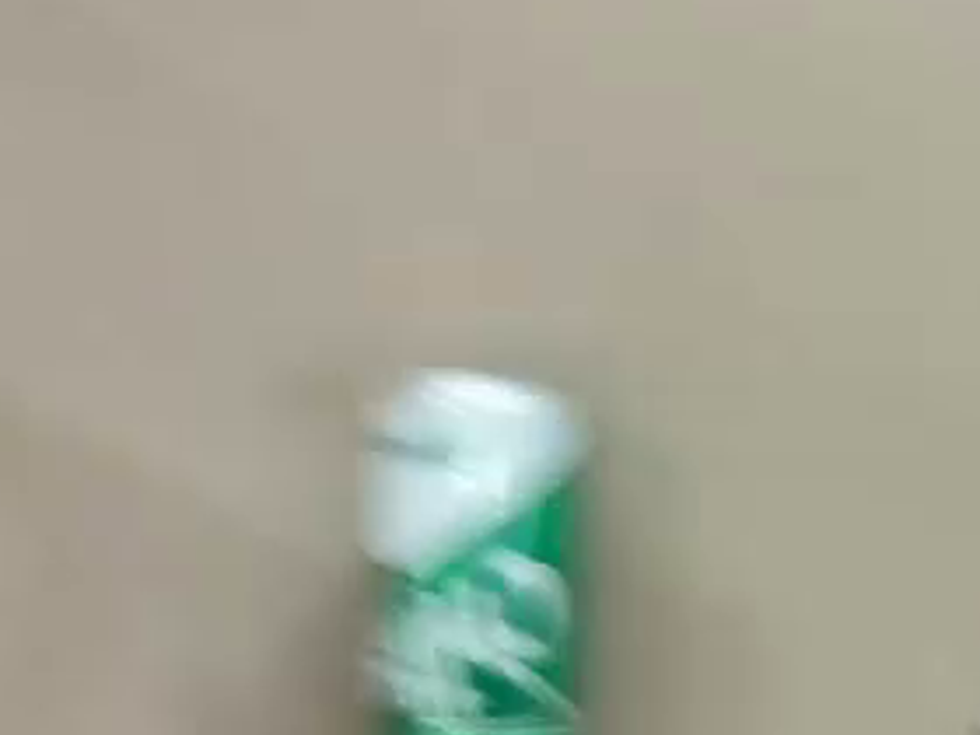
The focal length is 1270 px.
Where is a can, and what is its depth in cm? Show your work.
Position in the image: (470, 449)
Opposite edges: (375, 645), (574, 649)
Size in the image = sqrt((574 - 375)**2 + (649 - 645)**2) = 199 px
True size ~ 5.0 cm
Distance from the camera = focal length * true size / size in the image = 1270 * 5.0 / 199 = 31.9 cm
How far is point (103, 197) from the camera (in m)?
0.340
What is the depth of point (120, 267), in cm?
34.2
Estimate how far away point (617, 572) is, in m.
0.357
